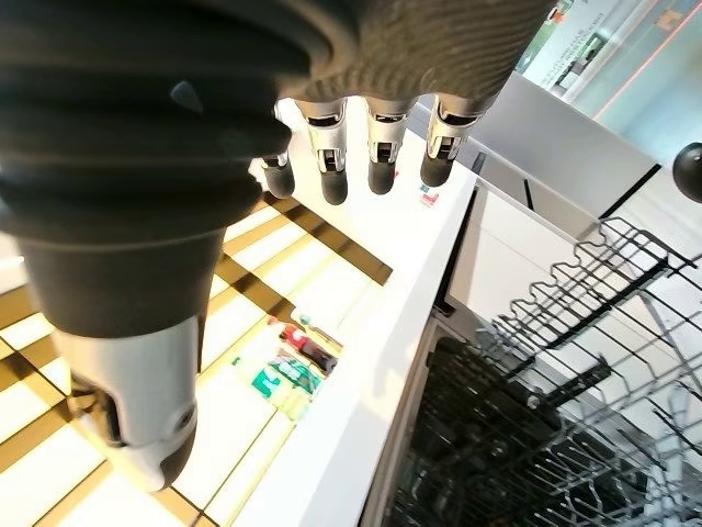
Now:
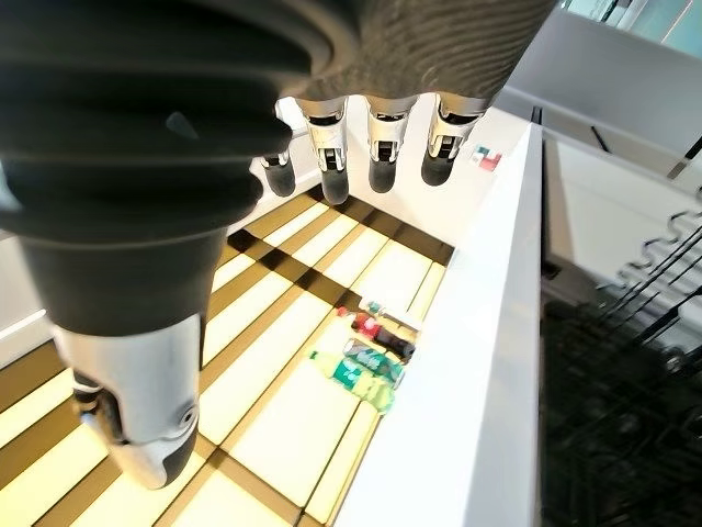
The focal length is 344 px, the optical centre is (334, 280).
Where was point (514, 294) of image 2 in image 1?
[401, 330]
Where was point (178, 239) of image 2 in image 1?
on the gripper
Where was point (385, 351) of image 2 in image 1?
[308, 364]
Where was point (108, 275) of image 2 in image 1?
on the gripper
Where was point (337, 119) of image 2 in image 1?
on the gripper
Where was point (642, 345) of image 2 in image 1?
[508, 383]
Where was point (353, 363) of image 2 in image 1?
[274, 373]
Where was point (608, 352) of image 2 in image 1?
[482, 387]
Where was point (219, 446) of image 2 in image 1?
hidden
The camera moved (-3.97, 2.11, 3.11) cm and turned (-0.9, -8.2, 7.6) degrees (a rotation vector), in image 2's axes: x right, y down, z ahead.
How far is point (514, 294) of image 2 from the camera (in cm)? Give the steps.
In image 1: (401, 330)
Lens distortion: small
Corrected for the turn = (401, 330) rotated by (0.9, 8.2, -7.6) degrees = (460, 313)
Parallax in x = 460 - 514 = -54 px
Pixels from centre = 460 - 334 = 126 px
Depth = (focal length * move right - pixels from centre * move ahead) / parallax = (344 * (-3.97) - 126 * 3.11) / (-54) = (-1365.68 - 391.86) / (-54) = -1757.54 / (-54) = 32.5 cm
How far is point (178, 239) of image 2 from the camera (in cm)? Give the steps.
In image 1: it moves with the camera, so can't triangulate
Estimated depth: about 5.8 cm
